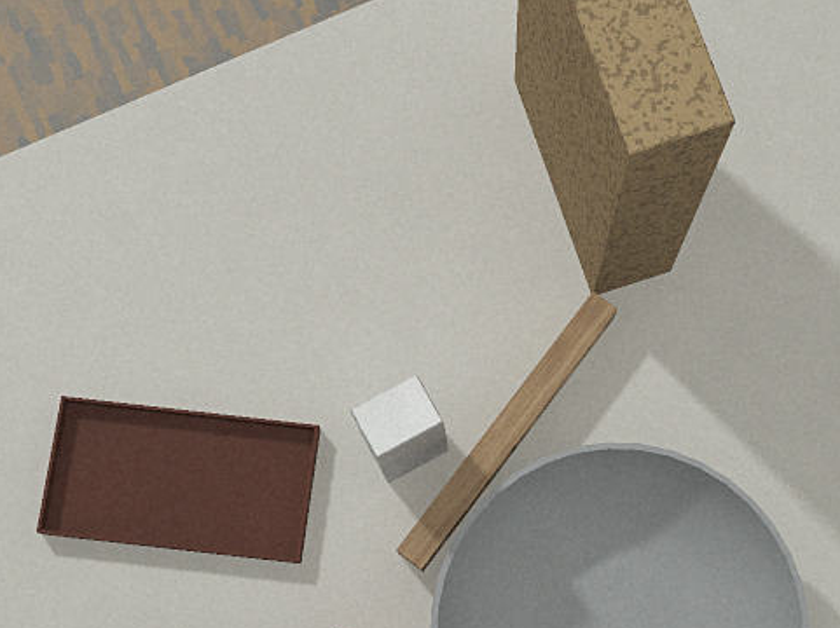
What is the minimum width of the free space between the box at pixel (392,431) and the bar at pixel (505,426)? ~1 cm.
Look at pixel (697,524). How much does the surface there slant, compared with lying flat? ~38°.
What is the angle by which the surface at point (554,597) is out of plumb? ~90°.
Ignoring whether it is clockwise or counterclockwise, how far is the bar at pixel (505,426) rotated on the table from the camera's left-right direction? ~53°.
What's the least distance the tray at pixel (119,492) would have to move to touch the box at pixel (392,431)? ~2 cm.
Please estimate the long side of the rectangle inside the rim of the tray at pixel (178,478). ~12 cm.
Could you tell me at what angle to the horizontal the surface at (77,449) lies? ~0°.
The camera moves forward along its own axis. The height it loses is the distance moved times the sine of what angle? ~75°.
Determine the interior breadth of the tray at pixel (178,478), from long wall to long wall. ~6 cm.
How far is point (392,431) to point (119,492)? ~16 cm.
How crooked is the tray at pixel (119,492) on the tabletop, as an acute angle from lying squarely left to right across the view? ~7°.
